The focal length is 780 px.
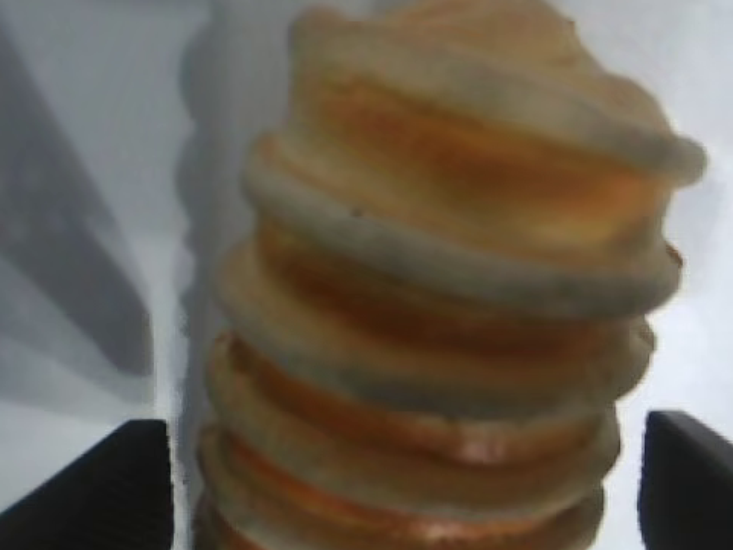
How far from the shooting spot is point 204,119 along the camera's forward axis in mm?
133

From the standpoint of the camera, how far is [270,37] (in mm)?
128

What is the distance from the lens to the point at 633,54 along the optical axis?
0.422 ft

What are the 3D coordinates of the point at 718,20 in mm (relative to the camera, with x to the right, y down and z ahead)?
(57, -42, 127)

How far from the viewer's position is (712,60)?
0.13 meters

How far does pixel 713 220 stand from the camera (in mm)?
142

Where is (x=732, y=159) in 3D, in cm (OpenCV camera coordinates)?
(6.5, -2.0, 13.7)

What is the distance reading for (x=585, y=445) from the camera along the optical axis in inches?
4.13

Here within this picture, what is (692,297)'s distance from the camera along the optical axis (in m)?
0.15

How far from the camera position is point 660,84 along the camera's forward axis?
0.13 metres

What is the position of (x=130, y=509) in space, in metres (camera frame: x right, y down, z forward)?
(-0.027, 0.027, 0.091)

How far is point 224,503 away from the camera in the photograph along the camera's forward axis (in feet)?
0.34
